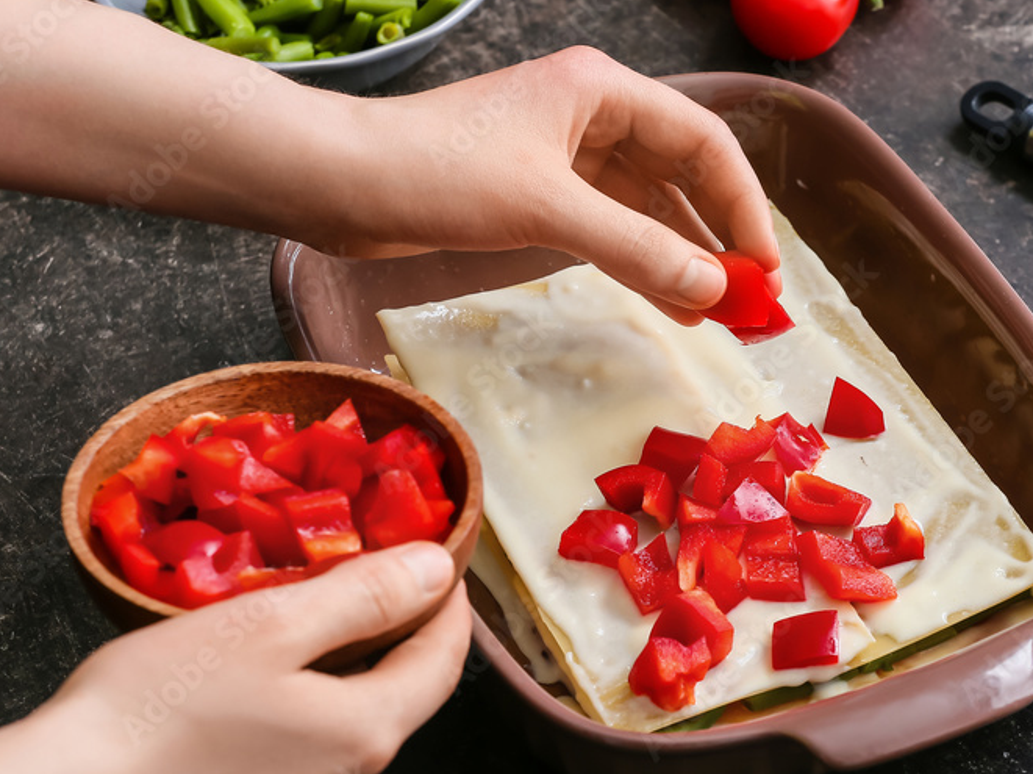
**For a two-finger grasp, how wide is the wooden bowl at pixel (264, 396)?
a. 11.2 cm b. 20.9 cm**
a. 11.2 cm

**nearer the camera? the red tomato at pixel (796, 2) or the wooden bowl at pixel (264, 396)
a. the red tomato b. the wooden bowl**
b. the wooden bowl

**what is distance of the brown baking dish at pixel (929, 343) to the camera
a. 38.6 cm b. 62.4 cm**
b. 62.4 cm

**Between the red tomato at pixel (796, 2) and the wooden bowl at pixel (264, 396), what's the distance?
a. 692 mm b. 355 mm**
b. 355 mm

